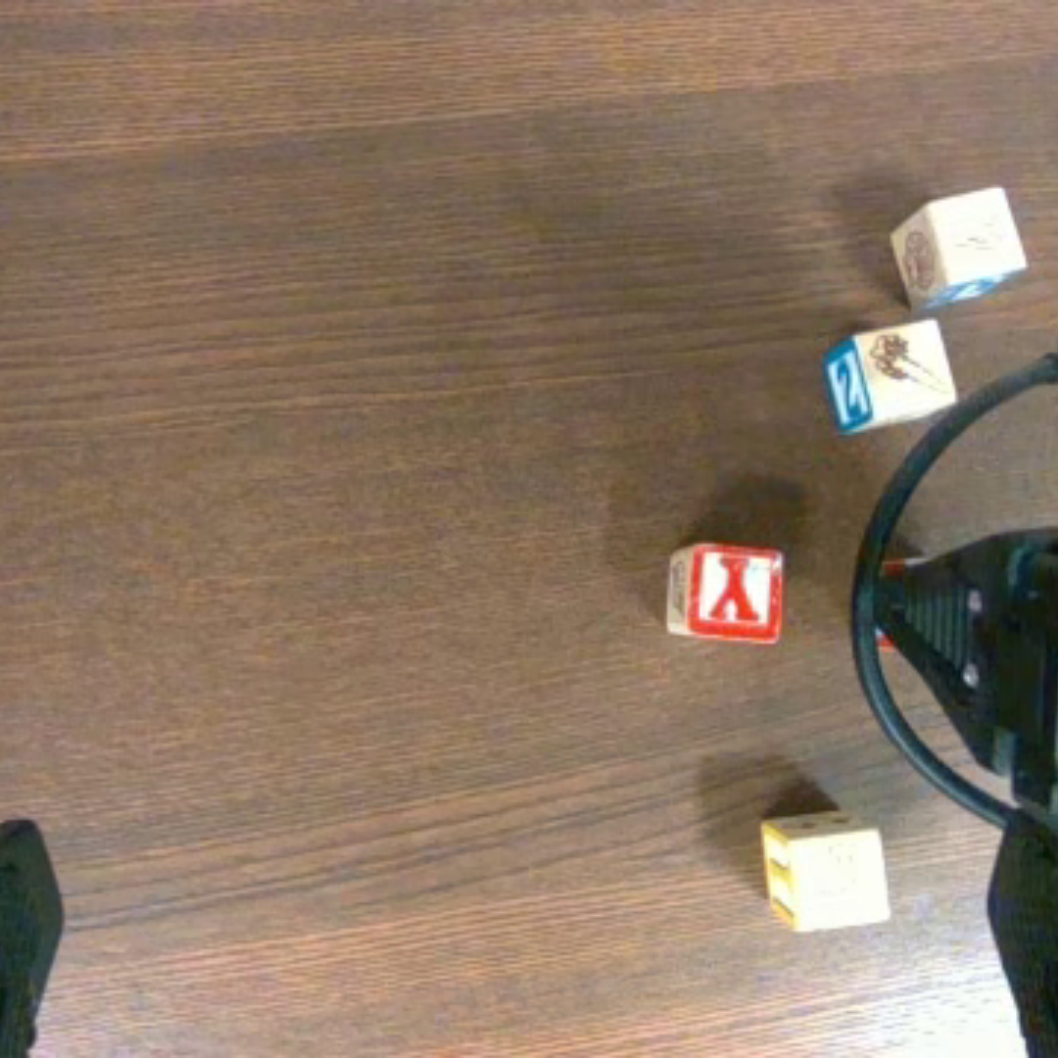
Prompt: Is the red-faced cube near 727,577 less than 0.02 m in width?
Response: no

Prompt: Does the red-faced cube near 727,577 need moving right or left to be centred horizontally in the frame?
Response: left

